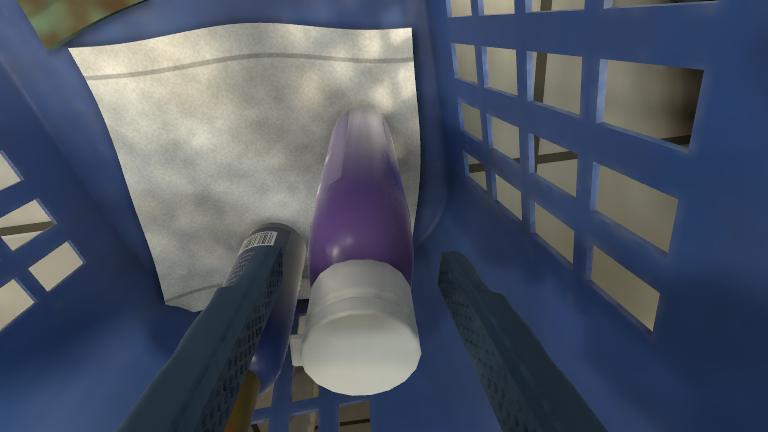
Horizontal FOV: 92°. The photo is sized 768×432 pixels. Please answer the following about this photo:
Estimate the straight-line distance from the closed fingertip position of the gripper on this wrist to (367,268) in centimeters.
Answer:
4.1

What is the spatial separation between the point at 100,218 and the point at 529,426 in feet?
1.09

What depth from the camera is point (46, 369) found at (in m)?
0.24

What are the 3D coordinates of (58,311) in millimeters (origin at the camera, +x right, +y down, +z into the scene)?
(-219, 64, 252)

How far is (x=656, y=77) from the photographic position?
0.914ft

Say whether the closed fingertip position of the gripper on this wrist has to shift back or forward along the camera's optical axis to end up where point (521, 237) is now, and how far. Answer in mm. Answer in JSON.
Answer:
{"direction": "forward", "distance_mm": 38}

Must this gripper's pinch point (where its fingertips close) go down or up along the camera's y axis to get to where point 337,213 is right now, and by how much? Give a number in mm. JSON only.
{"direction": "up", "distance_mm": 23}

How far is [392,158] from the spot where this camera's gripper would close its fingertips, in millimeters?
59

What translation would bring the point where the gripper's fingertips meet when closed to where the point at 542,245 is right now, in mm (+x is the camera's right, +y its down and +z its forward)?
(88, -8, 18)

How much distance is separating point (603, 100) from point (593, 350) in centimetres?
10.9

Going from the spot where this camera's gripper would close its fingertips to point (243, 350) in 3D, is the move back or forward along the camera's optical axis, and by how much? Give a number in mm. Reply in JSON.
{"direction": "back", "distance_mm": 61}

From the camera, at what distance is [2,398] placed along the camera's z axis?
0.21 m

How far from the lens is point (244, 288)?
12.2 cm

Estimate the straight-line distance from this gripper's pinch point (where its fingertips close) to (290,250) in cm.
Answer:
12.8

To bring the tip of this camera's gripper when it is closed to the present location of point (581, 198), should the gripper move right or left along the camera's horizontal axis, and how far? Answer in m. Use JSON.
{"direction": "right", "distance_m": 0.085}

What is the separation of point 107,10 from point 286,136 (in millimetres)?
126

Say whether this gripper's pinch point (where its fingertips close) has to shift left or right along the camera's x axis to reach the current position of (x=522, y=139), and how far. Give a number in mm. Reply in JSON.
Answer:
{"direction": "right", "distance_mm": 74}

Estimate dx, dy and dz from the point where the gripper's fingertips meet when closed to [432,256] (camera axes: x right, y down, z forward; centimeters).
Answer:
(5.0, 1.1, 14.4)

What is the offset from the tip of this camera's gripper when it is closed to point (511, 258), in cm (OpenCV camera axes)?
(8.6, 0.3, 5.8)

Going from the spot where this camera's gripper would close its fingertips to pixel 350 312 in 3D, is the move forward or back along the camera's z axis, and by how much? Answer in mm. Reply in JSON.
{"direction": "back", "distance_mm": 59}
